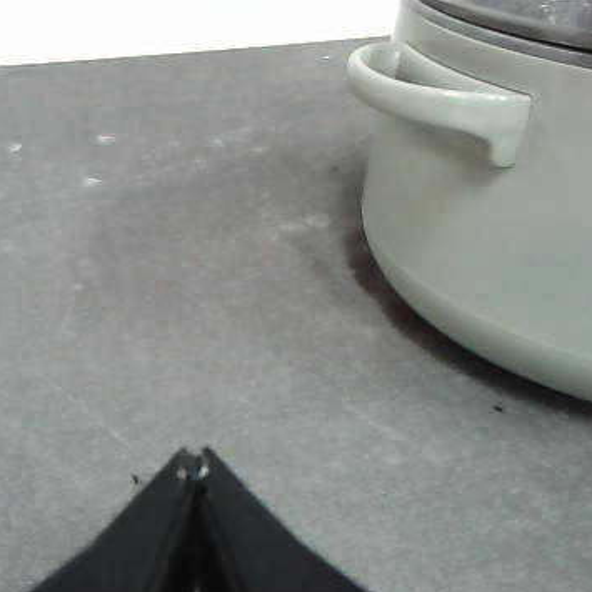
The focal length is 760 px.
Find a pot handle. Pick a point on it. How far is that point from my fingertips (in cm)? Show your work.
Where the fingertips would meet: at (193, 473), depth ≈ 13.3 cm
Pot handle: at (484, 110), depth ≈ 24.4 cm
Ahead = object depth - fingertip depth = 24.4 - 13.3 = 11.1 cm
Right of the fingertips ≈ 9.3 cm
Down from the fingertips ≈ -9.4 cm
Straight-line distance = √(ahead² + right² + down²) = √(11.1² + 9.3² + (-9.4)²) = 17.3 cm
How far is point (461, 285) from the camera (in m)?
0.289
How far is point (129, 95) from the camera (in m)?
0.618
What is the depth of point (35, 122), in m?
0.574
